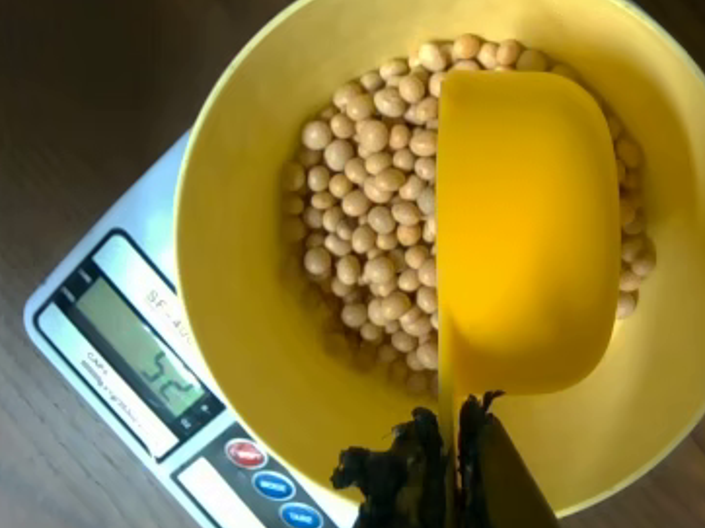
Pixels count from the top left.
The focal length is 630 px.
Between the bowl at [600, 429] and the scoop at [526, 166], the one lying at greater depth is the bowl.
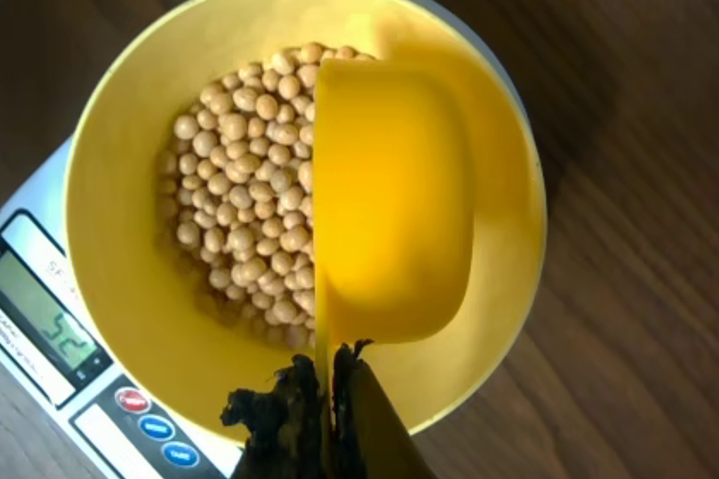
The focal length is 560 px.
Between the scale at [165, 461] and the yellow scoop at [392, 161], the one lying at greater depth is the scale.
